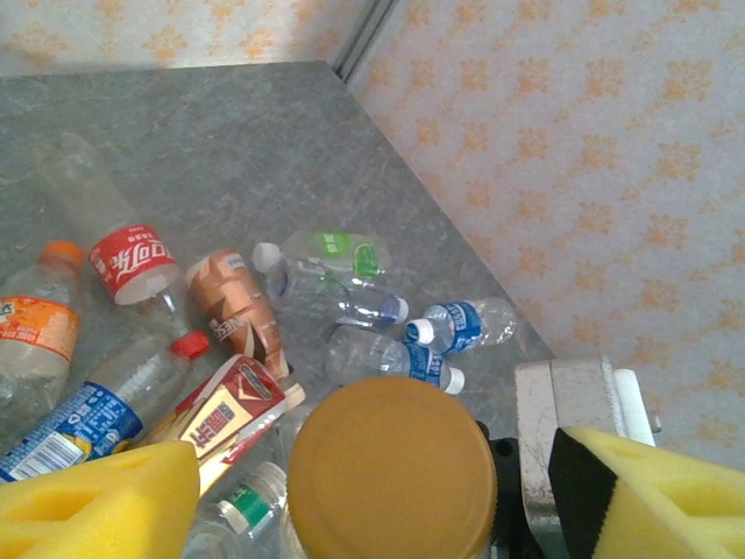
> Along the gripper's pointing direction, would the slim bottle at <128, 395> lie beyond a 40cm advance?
no
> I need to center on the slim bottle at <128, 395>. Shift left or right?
left
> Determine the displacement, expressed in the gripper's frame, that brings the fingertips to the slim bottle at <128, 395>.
18.5cm left, 15.6cm down, 20.0cm forward
